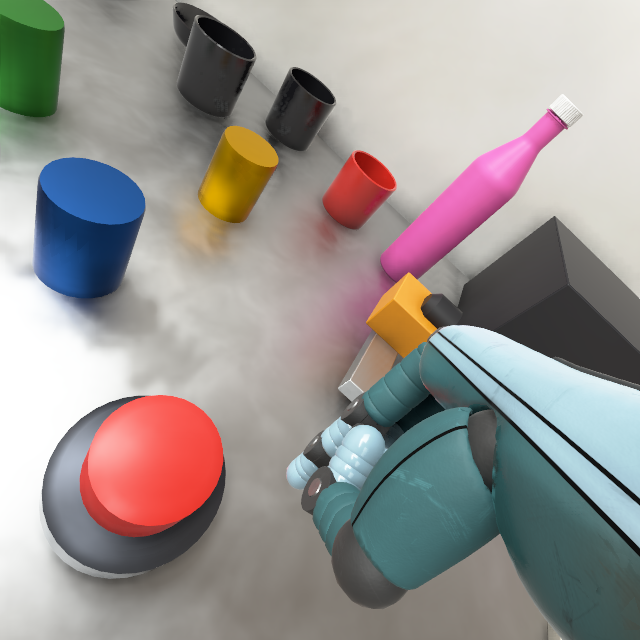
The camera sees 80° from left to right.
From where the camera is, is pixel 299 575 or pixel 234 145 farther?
pixel 234 145

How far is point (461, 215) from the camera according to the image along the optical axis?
0.501 m

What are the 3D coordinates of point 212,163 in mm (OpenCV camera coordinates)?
(-120, -174, 420)

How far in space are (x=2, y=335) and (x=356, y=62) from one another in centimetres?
67.1

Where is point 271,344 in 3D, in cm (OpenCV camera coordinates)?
(-5.0, 2.5, 38.8)

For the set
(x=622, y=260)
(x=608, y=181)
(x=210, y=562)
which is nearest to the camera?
(x=210, y=562)

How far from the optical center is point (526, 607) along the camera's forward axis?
1.251 feet

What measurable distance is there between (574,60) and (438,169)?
0.232 metres

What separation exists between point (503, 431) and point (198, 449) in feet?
0.593

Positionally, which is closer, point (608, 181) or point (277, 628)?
point (277, 628)

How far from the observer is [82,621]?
8.10 inches

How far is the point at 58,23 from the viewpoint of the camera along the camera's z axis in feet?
1.135

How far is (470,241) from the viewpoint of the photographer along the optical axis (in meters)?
0.731

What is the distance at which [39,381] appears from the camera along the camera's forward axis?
0.843 ft

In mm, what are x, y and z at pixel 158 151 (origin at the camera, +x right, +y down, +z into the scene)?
(-196, -204, 457)

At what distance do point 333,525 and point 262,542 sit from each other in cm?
22.0

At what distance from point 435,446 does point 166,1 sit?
94.0cm

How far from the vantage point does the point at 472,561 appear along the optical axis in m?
0.376

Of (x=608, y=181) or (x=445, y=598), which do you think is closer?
(x=445, y=598)

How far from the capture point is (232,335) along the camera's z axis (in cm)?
36.7

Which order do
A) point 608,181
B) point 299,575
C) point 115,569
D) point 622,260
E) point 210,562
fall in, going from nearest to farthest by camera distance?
1. point 115,569
2. point 210,562
3. point 299,575
4. point 608,181
5. point 622,260

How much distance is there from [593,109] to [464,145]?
7.17 inches

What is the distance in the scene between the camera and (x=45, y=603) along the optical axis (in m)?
0.202
